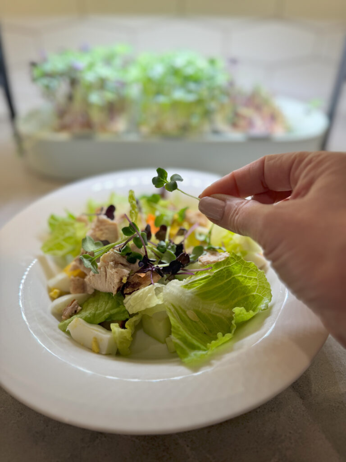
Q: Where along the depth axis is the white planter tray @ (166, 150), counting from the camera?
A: 64.9 centimetres, roughly.
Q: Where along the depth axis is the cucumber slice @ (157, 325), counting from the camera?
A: 40.4 centimetres, roughly.
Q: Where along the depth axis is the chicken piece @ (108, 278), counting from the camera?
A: 41.1 centimetres, roughly.
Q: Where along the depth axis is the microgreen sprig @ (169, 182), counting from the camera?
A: 40.9 centimetres, roughly.
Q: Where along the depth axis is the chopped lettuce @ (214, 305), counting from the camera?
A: 40.0 centimetres, roughly.
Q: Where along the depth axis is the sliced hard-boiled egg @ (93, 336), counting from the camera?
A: 39.3 centimetres, roughly.
